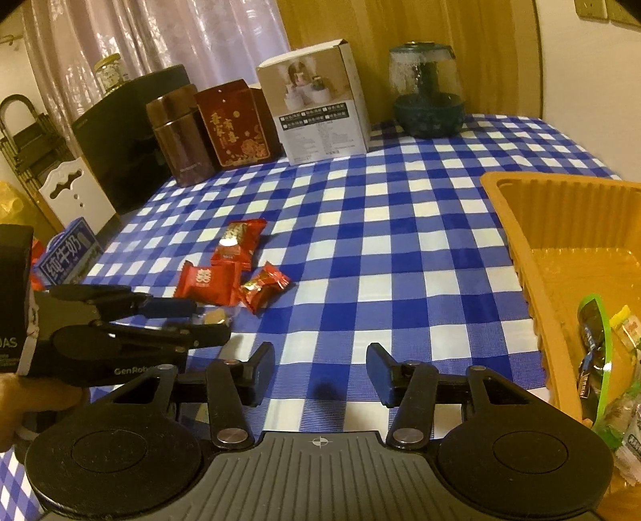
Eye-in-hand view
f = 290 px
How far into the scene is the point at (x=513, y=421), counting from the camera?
55 millimeters
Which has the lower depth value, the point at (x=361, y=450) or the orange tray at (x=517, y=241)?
the point at (x=361, y=450)
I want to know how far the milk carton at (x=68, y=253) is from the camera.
649 millimeters
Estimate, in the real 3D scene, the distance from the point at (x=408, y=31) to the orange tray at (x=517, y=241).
487 millimeters
